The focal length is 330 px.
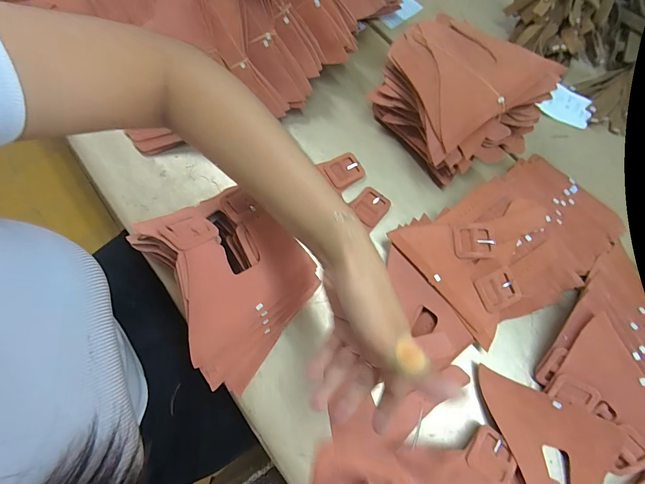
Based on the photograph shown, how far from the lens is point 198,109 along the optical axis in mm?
235

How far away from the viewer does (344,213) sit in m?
0.239

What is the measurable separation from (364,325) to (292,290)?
0.177 metres

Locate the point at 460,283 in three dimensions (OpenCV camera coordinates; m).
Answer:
(0.173, 0.052, 0.421)

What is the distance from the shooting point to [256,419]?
1.309 feet

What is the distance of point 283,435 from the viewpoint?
0.394 metres

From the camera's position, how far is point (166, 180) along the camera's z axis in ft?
1.620

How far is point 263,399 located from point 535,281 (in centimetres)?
37.4

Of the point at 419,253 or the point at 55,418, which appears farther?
the point at 419,253

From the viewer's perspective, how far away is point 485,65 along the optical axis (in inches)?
16.85

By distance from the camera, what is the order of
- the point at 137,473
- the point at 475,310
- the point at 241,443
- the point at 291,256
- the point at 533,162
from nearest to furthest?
the point at 137,473 → the point at 291,256 → the point at 475,310 → the point at 533,162 → the point at 241,443

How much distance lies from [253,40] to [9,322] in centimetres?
43.9

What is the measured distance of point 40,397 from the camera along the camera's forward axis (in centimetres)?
19.5

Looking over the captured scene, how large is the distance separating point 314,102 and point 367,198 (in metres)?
0.190

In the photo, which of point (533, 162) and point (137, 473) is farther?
point (533, 162)

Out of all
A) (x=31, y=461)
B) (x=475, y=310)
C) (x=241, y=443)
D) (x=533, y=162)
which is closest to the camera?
(x=31, y=461)

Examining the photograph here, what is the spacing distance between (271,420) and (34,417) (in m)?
0.260

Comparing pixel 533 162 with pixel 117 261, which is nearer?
pixel 117 261

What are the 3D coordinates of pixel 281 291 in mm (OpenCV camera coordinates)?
(-45, 55, 373)

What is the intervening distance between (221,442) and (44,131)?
0.535 meters

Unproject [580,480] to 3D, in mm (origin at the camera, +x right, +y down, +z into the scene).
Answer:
(289, 266, 374)

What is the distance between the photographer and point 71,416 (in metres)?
0.207

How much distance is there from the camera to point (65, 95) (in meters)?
0.208
